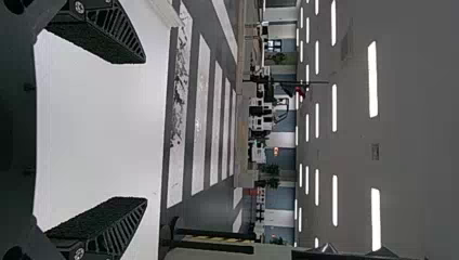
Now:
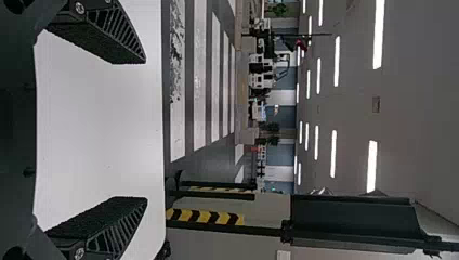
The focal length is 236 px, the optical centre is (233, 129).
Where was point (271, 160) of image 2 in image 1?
[270, 204]
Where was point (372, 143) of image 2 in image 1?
[374, 191]
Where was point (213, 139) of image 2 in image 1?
[212, 182]
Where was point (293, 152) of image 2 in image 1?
[294, 195]
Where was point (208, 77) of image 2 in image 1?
[209, 120]
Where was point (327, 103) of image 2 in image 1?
[326, 147]
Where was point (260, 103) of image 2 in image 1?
[259, 145]
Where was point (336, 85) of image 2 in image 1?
[334, 130]
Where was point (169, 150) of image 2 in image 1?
[166, 195]
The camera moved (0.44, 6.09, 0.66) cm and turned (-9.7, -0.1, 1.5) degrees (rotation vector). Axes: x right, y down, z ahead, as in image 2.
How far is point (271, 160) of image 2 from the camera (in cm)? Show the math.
In image 1: (270, 204)
Lens distortion: small
With the camera's turn undone = (270, 204) rotated by (9.7, 0.1, -1.5) degrees = (270, 161)
Parallax in x = 270 - 271 = -1 px, too small to triangulate
Depth ≈ 1303.2 cm
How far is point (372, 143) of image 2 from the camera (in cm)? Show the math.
In image 1: (374, 191)
Lens distortion: small
With the camera's turn undone = (374, 191) rotated by (9.7, 0.1, -1.5) degrees = (372, 146)
Parallax in y = 146 - 143 = 3 px, too small to triangulate
Depth ≈ 376.4 cm
